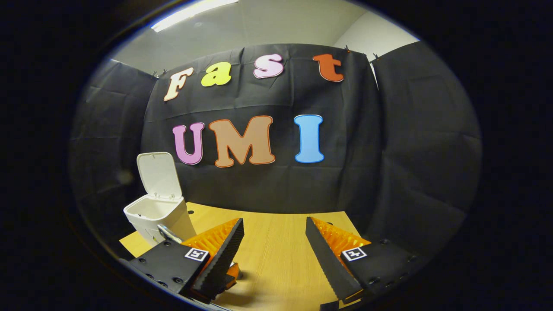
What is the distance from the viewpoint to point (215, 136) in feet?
2.677

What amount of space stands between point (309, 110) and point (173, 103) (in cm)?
102.1

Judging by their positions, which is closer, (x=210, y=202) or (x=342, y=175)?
(x=342, y=175)

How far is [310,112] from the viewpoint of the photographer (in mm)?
744

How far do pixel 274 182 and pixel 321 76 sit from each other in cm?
83.4

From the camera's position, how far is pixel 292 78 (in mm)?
708

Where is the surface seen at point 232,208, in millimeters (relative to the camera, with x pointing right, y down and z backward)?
(-271, 303, -919)

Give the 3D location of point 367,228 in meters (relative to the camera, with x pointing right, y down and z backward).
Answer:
(0.762, 0.531, -0.857)

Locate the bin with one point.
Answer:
(157,216)

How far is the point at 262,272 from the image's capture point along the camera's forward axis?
38.9cm

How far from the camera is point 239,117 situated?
78.1 centimetres

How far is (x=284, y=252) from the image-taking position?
51.5 centimetres

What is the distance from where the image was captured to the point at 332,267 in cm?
6.9

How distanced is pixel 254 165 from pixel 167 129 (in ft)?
2.564

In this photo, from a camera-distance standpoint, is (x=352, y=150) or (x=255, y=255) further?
(x=352, y=150)

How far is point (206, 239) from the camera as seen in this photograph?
0.315ft

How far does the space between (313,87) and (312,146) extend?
42.5cm

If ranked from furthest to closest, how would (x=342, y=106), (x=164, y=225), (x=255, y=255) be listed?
(x=342, y=106), (x=255, y=255), (x=164, y=225)
